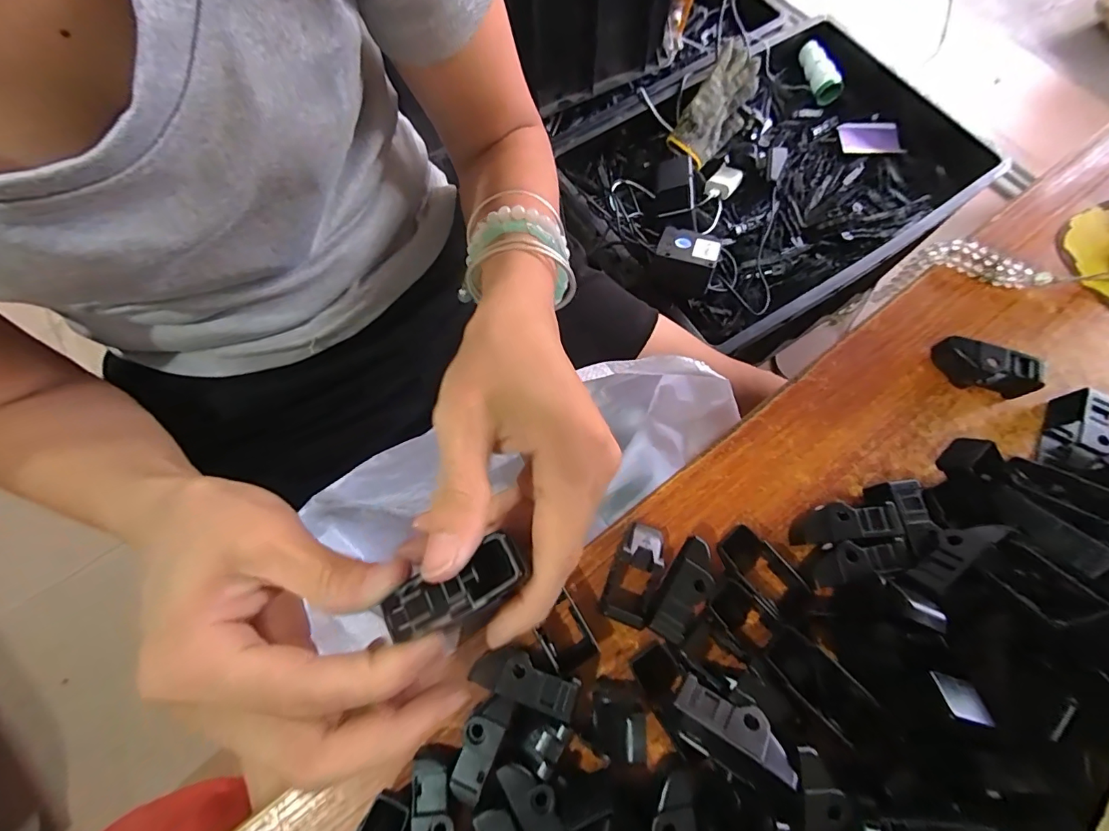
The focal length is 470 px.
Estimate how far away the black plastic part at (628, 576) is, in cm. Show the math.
Edge pixels: (653, 527), (618, 622)
Actual size ≈ 5.1 cm
Size in pixels = √((653 − 618)² + (622 − 527)²) = 101 px
Distance from the camera = focal length × actual size ÷ size in pixels = 470 × 5.1 ÷ 101 = 23.7 cm
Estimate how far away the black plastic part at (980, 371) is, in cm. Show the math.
Edge pixels: (930, 355), (1044, 384)
Actual size ≈ 6.8 cm
Size in pixels = √((1044 − 930)² + (384 − 355)²) = 118 px
Distance from the camera = focal length × actual size ÷ size in pixels = 470 × 6.8 ÷ 118 = 27.1 cm
